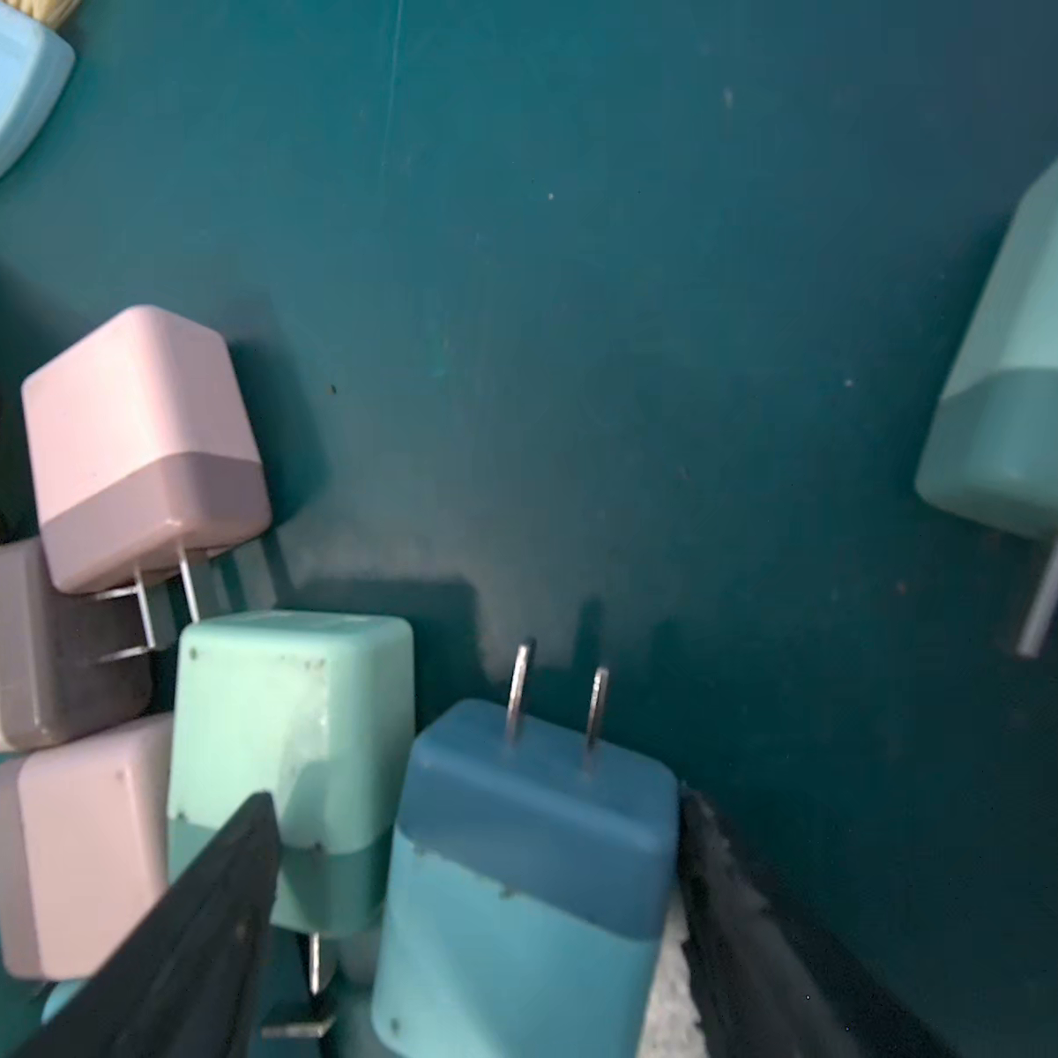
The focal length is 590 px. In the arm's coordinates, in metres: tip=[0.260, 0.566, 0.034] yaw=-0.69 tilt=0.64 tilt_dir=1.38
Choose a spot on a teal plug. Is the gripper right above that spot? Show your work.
Teal plug: at (525, 880)
Going straight down, the gripper lands at: (494, 847)
Gap right in the image ≈ 0.007 m
Gap up in the image ≈ 0.001 m
Image right, in the arm's axes = (cos(yaw), sin(yaw)) = (cos(-0.69), sin(-0.69)) = (0.771, -0.637)
Image up, in the arm's axes = (-sin(yaw), cos(yaw)) = (0.637, 0.771)
Move = gap right × image right + gap up × image up = 0.007 × (0.771, -0.637) + 0.001 × (0.637, 0.771) = (0.006, -0.004) m
Goal = tip + move = (0.260, 0.566) + (0.006, -0.004) = (0.266, 0.562) m
Length of the move = √(0.006² + (-0.004)²) = 0.007 m
Lined up (within 0.02 m)? 0.007 < 0.02, so yes
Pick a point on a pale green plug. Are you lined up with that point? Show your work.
Pale green plug: at (290, 724)
Going straight down, the gripper lands at: (494, 847)
Gap right in the image ≈ -0.035 m
Gap up in the image ≈ 0.017 m
Image right, in the arm's axes = (cos(yaw), sin(yaw)) = (cos(-0.69), sin(-0.69)) = (0.771, -0.637)
Image up, in the arm's axes = (-sin(yaw), cos(yaw)) = (0.637, 0.771)
Move = gap right × image right + gap up × image up = -0.035 × (0.771, -0.637) + 0.017 × (0.637, 0.771) = (-0.016, 0.035) m
Goal = tip + move = (0.260, 0.566) + (-0.016, 0.035) = (0.244, 0.601) m
Length of the move = √((-0.016)² + 0.035²) = 0.038 m
Lined up (within 0.02 m)? 0.038 ≥ 0.02, so no
